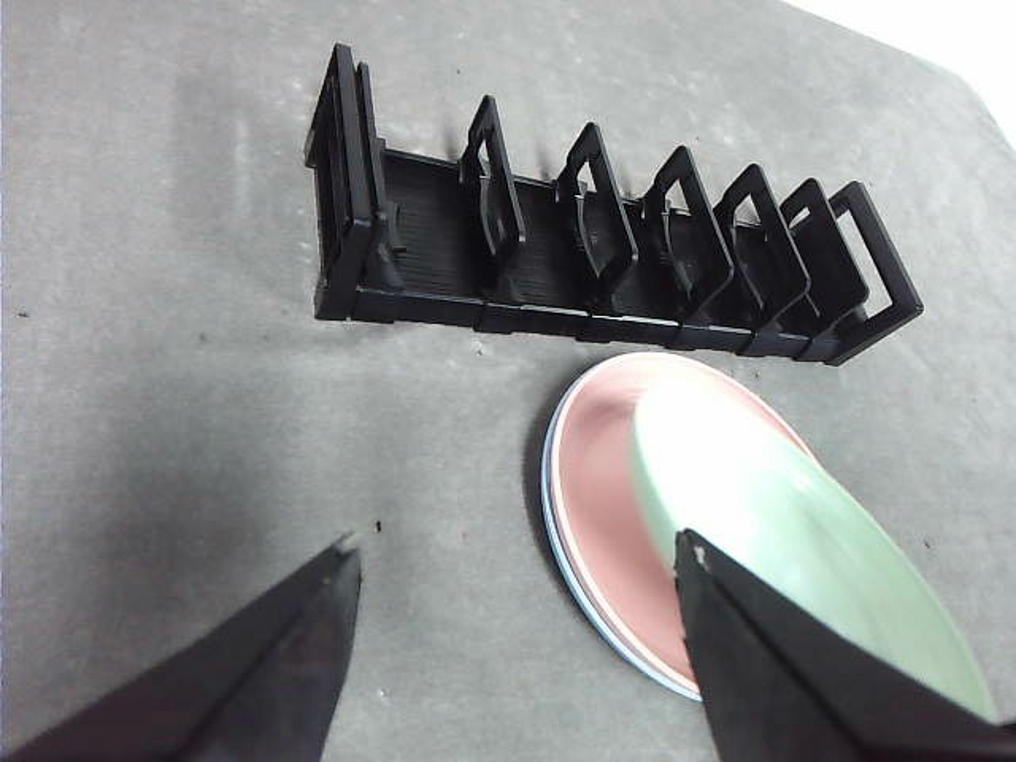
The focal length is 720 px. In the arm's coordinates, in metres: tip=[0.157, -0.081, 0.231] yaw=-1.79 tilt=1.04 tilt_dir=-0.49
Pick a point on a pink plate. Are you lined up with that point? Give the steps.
Pink plate: at (594, 516)
Spot straight below the gripper: (297, 750)
Offset right in the picture ≈ 0.137 m
Offset up in the picture ≈ 0.122 m
Picture right, in the arm's axes = (cos(yaw), sin(yaw)) = (cos(-1.79), sin(-1.79)) = (-0.217, -0.976)
Picture up, in the arm's axes = (-sin(yaw), cos(yaw)) = (0.976, -0.217)
Move = offset right × picture right + offset up × picture up = 0.137 × (-0.217, -0.976) + 0.122 × (0.976, -0.217) = (0.089, -0.160) m
New position = tip + move = (0.157, -0.081) + (0.089, -0.160) = (0.246, -0.241) m
Distance to move = √(0.089² + (-0.160)²) = 0.183 m
Lined up (within 0.02 m)? 0.183 ≥ 0.02, so no
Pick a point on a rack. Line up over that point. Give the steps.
Rack: at (464, 242)
Spot straight below the gripper: (297, 750)
Offset right in the picture ≈ 0.048 m
Offset up in the picture ≈ 0.278 m
Picture right, in the arm's axes = (cos(yaw), sin(yaw)) = (cos(-1.79), sin(-1.79)) = (-0.217, -0.976)
Picture up, in the arm's axes = (-sin(yaw), cos(yaw)) = (0.976, -0.217)
Move = offset right × picture right + offset up × picture up = 0.048 × (-0.217, -0.976) + 0.278 × (0.976, -0.217) = (0.261, -0.107) m
New position = tip + move = (0.157, -0.081) + (0.261, -0.107) = (0.418, -0.188) m
Distance to move = √(0.261² + (-0.107)²) = 0.282 m
Lined up before moving (within 0.02 m)? 0.282 ≥ 0.02, so no
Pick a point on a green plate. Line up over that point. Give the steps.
Green plate: at (718, 475)
Spot straight below the gripper: (297, 750)
Offset right in the picture ≈ 0.226 m
Offset up in the picture ≈ 0.164 m
Picture right, in the arm's axes = (cos(yaw), sin(yaw)) = (cos(-1.79), sin(-1.79)) = (-0.217, -0.976)
Picture up, in the arm's axes = (-sin(yaw), cos(yaw)) = (0.976, -0.217)
Move = offset right × picture right + offset up × picture up = 0.226 × (-0.217, -0.976) + 0.164 × (0.976, -0.217) = (0.111, -0.256) m
New position = tip + move = (0.157, -0.081) + (0.111, -0.256) = (0.268, -0.337) m
Distance to move = √(0.111² + (-0.256)²) = 0.279 m
Lined up before moving (within 0.02 m)? 0.279 ≥ 0.02, so no
